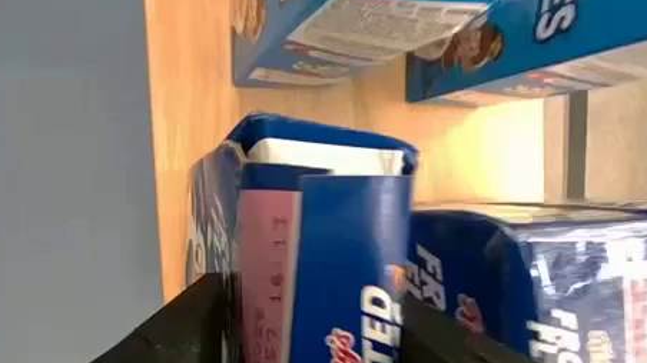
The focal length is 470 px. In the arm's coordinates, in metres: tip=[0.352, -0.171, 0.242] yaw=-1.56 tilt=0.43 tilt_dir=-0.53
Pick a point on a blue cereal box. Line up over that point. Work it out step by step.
Blue cereal box: at (599, 26)
Going straight down, the gripper lands at: (299, 299)
Gap right in the picture ~ 0.086 m
Gap up in the picture ~ 0.072 m
Picture right, in the arm's axes = (cos(yaw), sin(yaw)) = (cos(-1.56), sin(-1.56)) = (0.011, -1.000)
Picture up, in the arm's axes = (-sin(yaw), cos(yaw)) = (1.000, 0.011)
Move = gap right * picture right + gap up * picture up = 0.086 * (0.011, -1.000) + 0.072 * (1.000, 0.011) = (0.073, -0.085) m
Target = tip + move = (0.352, -0.171) + (0.073, -0.085) = (0.425, -0.256) m
Distance to move = sqrt(0.073**2 + (-0.085)**2) = 0.112 m
Lined up before moving (within 0.02 m)? 0.112 >= 0.02, so no
